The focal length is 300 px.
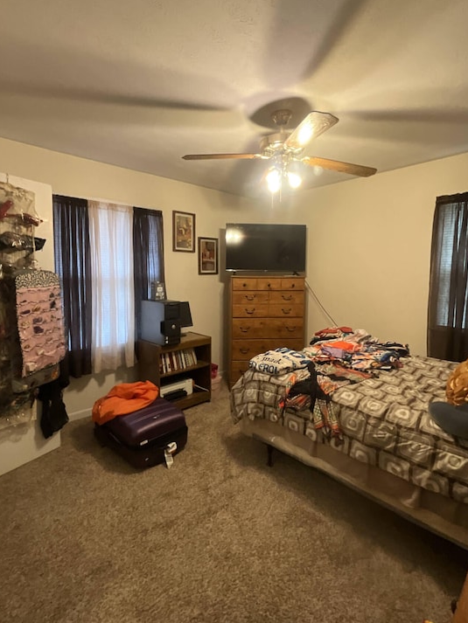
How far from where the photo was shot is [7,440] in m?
2.20

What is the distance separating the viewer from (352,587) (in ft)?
4.92

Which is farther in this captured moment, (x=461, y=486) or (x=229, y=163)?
(x=229, y=163)

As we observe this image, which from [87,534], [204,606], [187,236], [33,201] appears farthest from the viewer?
[187,236]

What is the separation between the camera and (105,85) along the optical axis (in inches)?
66.0

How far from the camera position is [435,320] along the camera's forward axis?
3088 millimetres

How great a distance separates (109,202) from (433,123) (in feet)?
9.21

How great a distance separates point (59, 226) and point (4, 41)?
148 cm

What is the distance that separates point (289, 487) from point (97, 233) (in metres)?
2.70

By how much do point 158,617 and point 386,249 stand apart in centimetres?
352

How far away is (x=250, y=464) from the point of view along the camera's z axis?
2.38 meters

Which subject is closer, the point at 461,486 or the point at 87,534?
the point at 461,486

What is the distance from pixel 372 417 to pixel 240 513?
981mm

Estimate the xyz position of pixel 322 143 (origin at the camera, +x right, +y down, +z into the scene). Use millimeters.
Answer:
(745, -1435, 2544)

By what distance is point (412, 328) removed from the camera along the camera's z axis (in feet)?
10.9

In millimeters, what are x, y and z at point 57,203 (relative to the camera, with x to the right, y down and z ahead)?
(-1569, -966, 2605)

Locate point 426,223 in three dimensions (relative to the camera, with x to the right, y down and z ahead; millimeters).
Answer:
(1938, -904, 3101)

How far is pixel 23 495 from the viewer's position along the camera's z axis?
1997 mm

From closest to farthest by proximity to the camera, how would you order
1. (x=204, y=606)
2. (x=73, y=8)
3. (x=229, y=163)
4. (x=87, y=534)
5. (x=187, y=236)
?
(x=73, y=8) → (x=204, y=606) → (x=87, y=534) → (x=229, y=163) → (x=187, y=236)

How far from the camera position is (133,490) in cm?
208

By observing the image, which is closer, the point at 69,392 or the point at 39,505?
the point at 39,505

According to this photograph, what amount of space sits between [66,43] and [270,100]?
115 centimetres

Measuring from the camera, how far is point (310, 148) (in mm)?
2652
